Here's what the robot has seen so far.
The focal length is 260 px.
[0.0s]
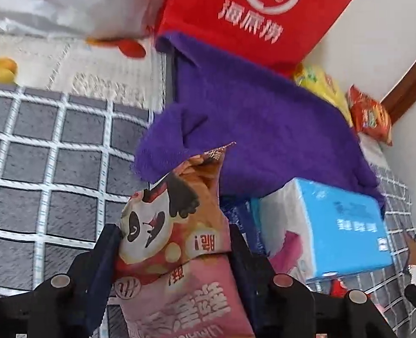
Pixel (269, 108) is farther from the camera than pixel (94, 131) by 16.4 centimeters.
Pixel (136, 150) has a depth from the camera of 21.2 centimeters.
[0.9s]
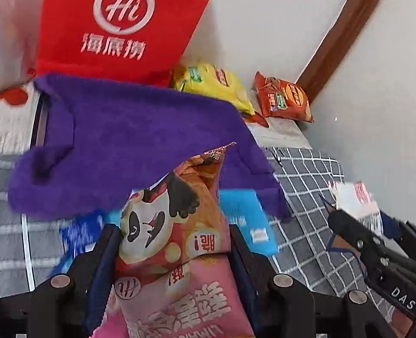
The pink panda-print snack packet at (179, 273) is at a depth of 8.5 centimeters.
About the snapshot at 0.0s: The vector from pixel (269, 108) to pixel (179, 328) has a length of 33.8 centimeters.
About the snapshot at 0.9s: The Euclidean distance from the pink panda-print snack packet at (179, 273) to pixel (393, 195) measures 66.6 centimeters.
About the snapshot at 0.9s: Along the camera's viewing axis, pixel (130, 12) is 30.6 centimeters out.
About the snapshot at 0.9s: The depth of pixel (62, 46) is 30.6 centimeters.
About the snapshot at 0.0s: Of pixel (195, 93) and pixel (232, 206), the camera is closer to pixel (232, 206).
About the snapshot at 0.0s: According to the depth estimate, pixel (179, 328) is 7.7 centimeters from the camera.
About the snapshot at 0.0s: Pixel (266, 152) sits 30.7 centimeters from the camera.
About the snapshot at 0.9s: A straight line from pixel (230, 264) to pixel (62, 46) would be 36.9 centimeters long.
